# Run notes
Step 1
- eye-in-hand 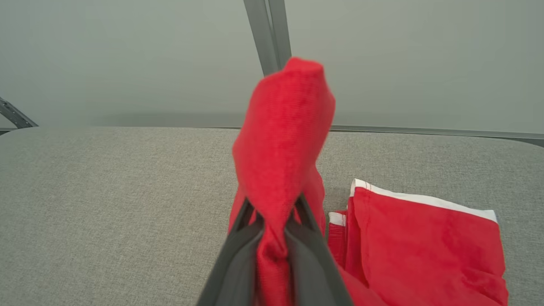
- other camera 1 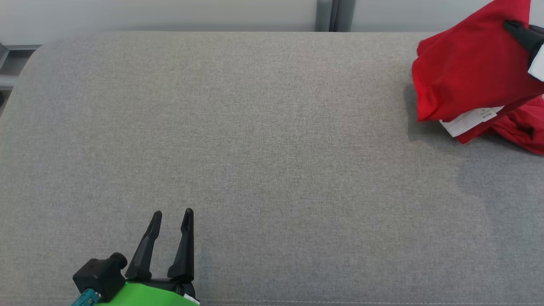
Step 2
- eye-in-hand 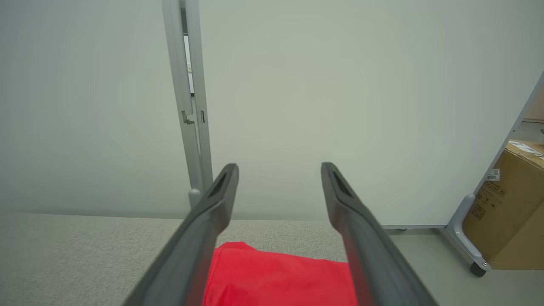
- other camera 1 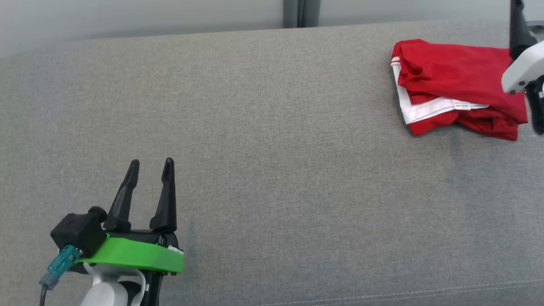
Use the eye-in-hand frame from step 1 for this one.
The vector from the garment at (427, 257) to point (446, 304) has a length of 0.041 m.
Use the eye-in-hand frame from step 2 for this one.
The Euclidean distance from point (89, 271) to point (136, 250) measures 0.060 m.
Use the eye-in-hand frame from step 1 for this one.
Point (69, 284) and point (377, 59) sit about 0.601 m from each other.
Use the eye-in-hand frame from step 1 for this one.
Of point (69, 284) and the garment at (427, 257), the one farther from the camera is point (69, 284).
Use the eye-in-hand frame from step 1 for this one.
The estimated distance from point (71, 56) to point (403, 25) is 0.731 m.
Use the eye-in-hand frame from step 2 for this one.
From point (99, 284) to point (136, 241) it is 0.076 m.
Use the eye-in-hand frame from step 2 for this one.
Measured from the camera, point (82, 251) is 0.299 m away.
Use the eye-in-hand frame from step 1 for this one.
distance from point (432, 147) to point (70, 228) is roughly 0.481 m
